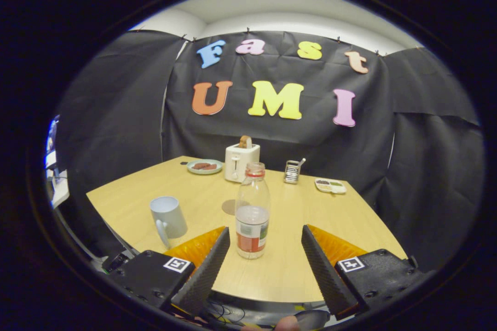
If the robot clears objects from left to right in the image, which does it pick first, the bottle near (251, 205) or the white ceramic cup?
The white ceramic cup.

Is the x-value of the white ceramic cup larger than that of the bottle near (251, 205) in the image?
No.

